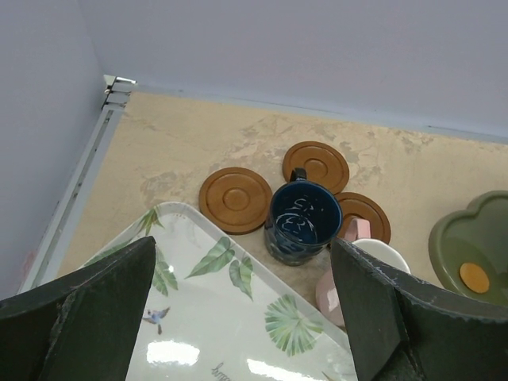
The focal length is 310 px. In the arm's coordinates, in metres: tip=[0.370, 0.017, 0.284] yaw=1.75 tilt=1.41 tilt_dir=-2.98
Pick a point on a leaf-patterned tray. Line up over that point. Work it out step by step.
Leaf-patterned tray: at (223, 321)
Going straight down, the gripper lands at: (226, 330)
Error right in the image ≈ -0.005 m
Error up in the image ≈ 0.011 m
Image right, in the arm's axes = (cos(yaw), sin(yaw)) = (cos(1.75), sin(1.75)) = (-0.178, 0.984)
Image up, in the arm's axes = (-sin(yaw), cos(yaw)) = (-0.984, -0.178)
Move = error right × image right + error up × image up = -0.005 × (-0.178, 0.984) + 0.011 × (-0.984, -0.178) = (-0.010, -0.007) m
New position = tip + move = (0.370, 0.017) + (-0.010, -0.007) = (0.360, 0.010) m
Length of the move = √((-0.010)² + (-0.007)²) = 0.012 m
Lined up already (within 0.02 m)? 0.012 < 0.02, so yes
